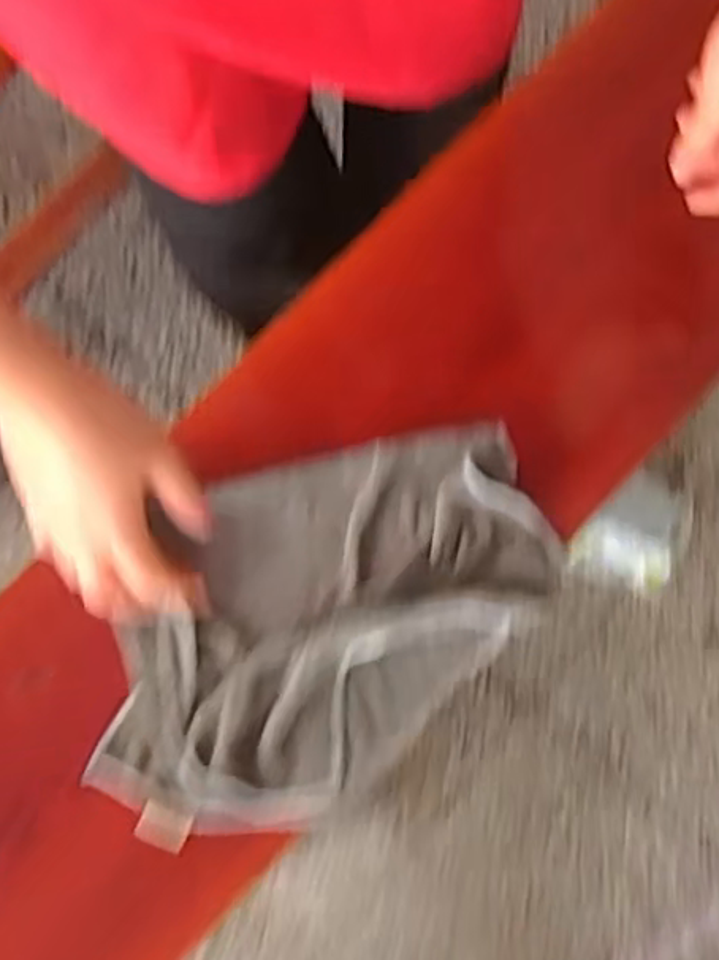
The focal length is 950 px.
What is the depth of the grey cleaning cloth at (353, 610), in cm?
53.5
